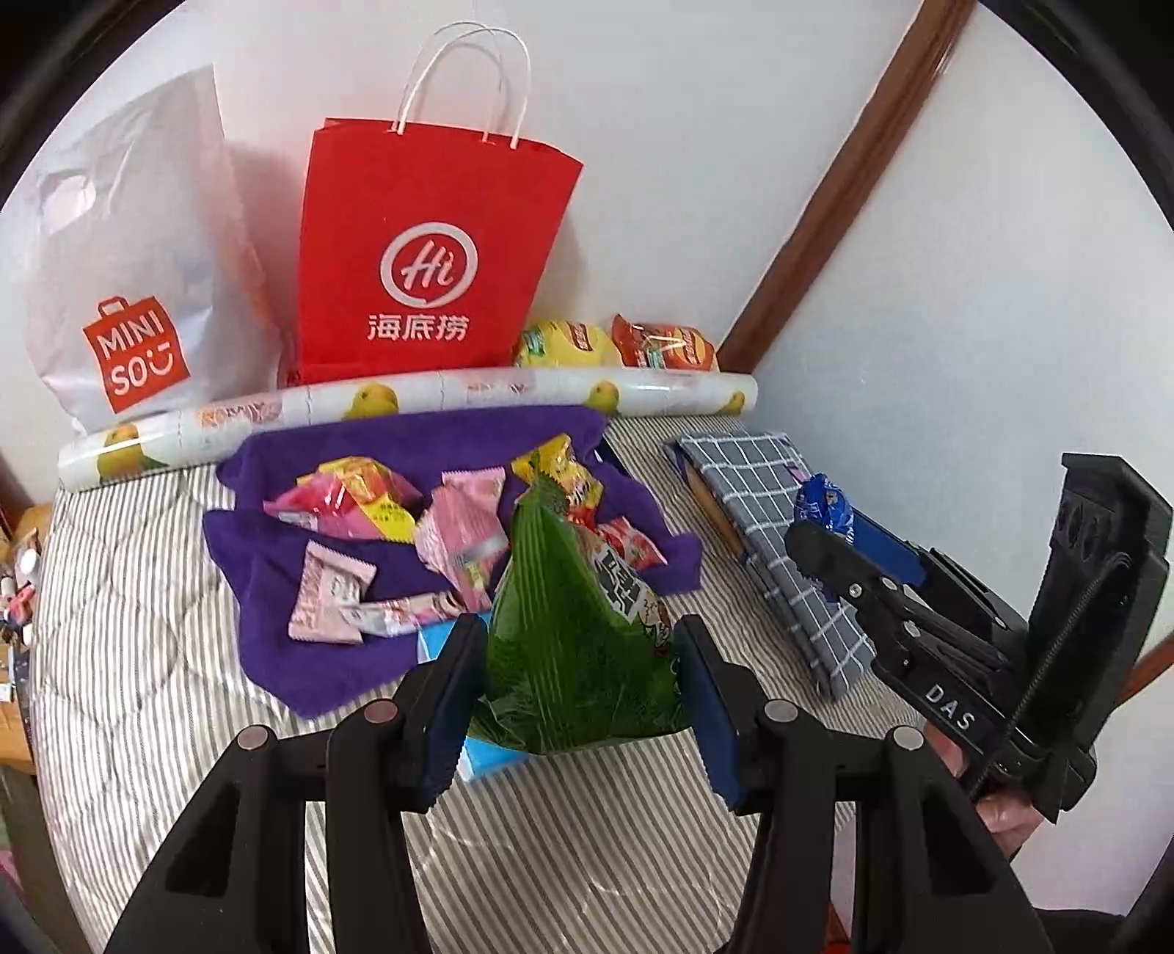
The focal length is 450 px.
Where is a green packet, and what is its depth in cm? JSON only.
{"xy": [580, 667], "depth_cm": 9.7}
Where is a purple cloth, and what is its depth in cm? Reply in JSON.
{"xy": [258, 551], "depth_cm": 24.9}
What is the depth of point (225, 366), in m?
0.280
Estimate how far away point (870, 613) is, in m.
0.133
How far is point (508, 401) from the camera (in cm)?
42.7
